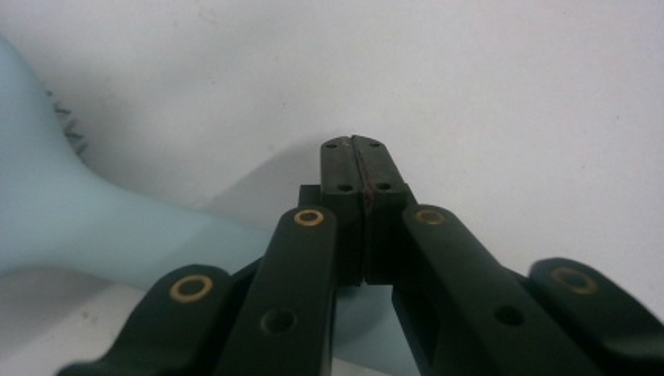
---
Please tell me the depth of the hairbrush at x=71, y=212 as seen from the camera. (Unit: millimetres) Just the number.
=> 75
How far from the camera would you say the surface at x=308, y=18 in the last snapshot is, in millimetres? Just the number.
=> 117
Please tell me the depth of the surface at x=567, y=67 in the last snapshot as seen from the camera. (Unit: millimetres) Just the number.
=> 136
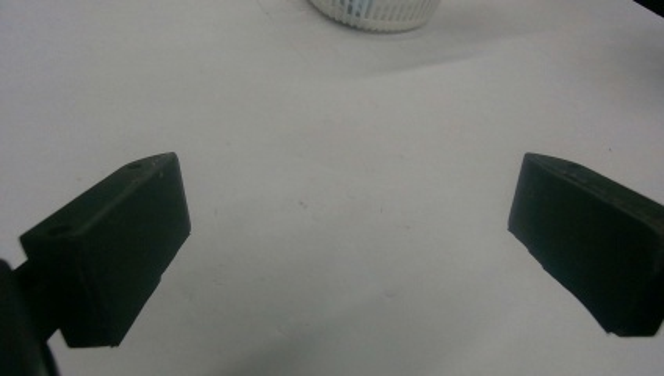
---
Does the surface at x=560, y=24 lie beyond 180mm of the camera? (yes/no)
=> Yes.
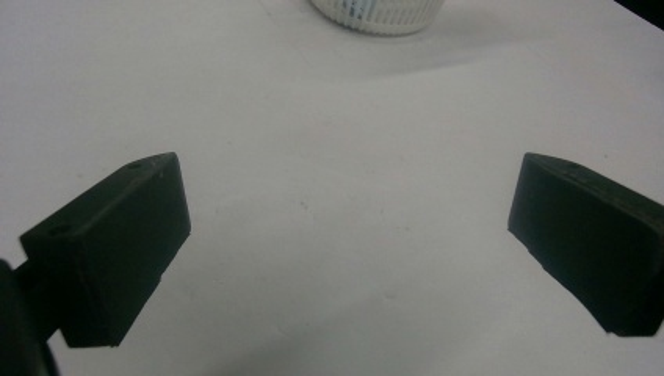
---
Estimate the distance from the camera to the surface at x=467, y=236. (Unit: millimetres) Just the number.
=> 189
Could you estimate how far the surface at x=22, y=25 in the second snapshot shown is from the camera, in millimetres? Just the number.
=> 208
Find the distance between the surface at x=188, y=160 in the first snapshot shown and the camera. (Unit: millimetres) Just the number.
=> 107
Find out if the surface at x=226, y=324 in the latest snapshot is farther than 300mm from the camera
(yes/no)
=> No.
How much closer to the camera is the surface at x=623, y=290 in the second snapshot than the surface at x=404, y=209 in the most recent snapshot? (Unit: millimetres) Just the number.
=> 124
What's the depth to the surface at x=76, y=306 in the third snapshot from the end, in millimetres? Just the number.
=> 99
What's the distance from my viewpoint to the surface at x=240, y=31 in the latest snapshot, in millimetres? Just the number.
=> 250
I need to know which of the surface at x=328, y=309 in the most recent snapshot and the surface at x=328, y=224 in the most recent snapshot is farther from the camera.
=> surface at x=328, y=224 in the most recent snapshot
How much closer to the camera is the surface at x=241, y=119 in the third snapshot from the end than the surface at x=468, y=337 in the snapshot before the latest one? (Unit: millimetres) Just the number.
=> 43
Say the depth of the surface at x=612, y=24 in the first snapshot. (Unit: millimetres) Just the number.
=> 142
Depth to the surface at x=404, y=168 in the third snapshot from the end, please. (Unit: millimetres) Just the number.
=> 121
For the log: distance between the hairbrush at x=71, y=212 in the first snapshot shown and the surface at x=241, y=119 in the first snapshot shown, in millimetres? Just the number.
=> 54
